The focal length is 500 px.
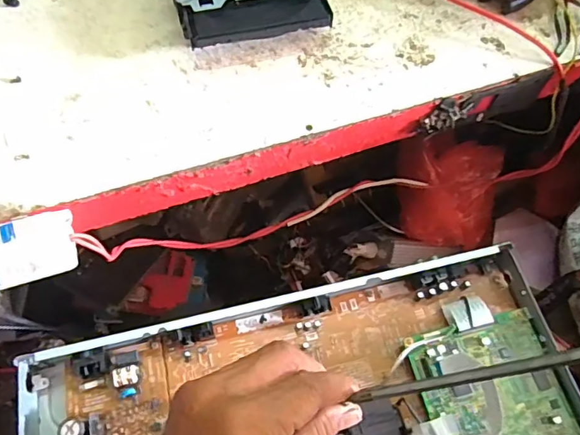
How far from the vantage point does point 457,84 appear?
1.460ft

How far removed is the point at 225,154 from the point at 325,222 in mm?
367

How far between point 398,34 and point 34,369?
0.436 meters

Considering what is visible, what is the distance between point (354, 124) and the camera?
428 millimetres

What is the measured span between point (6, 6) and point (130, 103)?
185mm

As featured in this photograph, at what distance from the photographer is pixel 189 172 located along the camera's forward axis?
402 millimetres

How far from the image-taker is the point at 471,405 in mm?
401

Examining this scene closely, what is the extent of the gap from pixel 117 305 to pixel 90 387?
1.076 feet

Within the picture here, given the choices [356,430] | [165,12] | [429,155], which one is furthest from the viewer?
[429,155]

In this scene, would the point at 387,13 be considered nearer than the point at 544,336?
No

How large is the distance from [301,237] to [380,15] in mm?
369

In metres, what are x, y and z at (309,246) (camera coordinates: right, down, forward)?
(0.031, 0.042, 0.765)

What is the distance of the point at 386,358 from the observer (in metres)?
0.423

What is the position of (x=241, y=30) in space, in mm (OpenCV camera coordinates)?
(-42, -165, 430)

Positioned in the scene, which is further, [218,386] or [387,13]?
[387,13]

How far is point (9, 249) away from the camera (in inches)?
14.63

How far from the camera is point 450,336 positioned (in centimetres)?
41.8

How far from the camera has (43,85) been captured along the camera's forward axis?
43.3cm

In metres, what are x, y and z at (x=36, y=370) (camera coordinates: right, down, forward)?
(-0.202, 0.121, 0.405)

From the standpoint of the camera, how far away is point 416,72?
0.452 meters

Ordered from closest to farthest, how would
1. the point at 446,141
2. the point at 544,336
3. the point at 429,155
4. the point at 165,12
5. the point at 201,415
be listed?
the point at 201,415 → the point at 544,336 → the point at 165,12 → the point at 429,155 → the point at 446,141

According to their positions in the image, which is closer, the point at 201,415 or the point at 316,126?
the point at 201,415

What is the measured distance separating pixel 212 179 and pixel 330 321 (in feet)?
0.516
